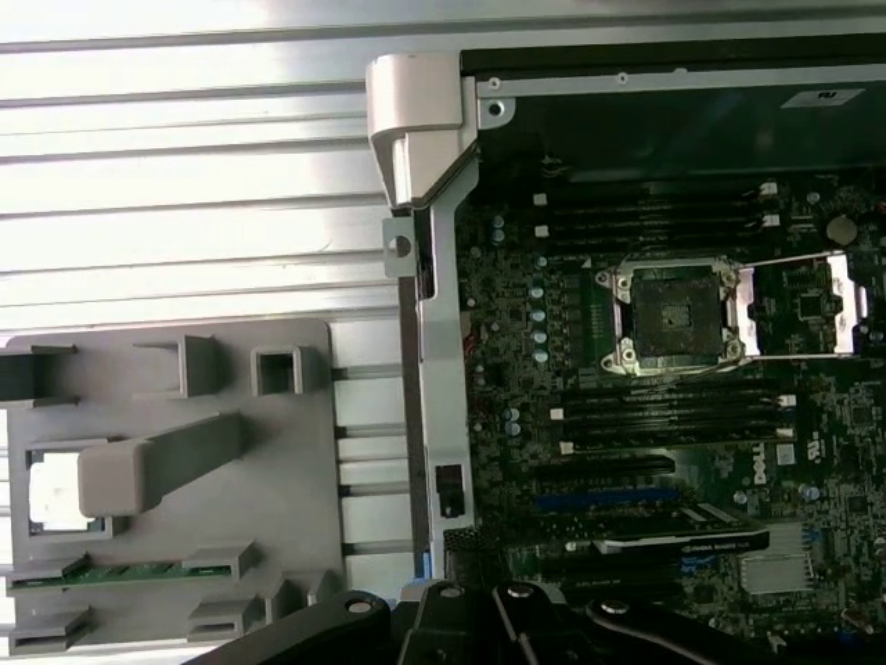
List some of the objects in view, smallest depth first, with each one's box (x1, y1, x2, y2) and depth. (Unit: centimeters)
silver heatsink: [741, 522, 813, 596]; 35.2 cm
green computer motherboard: [457, 170, 886, 648]; 35.6 cm
gray plastic tray: [6, 320, 342, 653]; 36.7 cm

